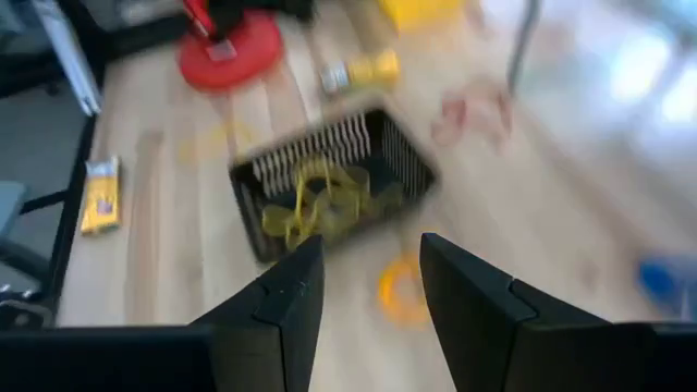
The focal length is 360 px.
<question>If this photo were printed across a two-page spread, which page would the yellow packet near (x=100, y=217) be on, right or left?</question>
<answer>left</answer>
<question>To centre the yellow packet near (x=100, y=217) by extending the frame, which side should I extend, left or right?</question>
<answer>left</answer>
